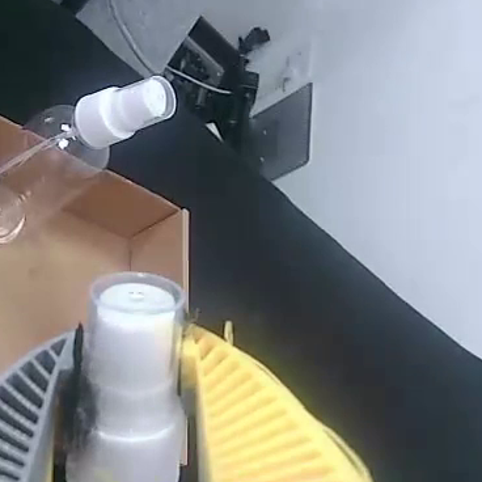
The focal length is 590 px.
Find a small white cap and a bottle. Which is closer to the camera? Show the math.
Small white cap: pixel (110, 115), depth ≈ 24.3 cm
Bottle: pixel (8, 201), depth ≈ 32.2 cm
Compare the depths: 24.3 < 32.2
Closer: small white cap
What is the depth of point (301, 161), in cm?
141.3
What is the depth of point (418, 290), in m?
1.024
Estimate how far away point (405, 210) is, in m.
1.125
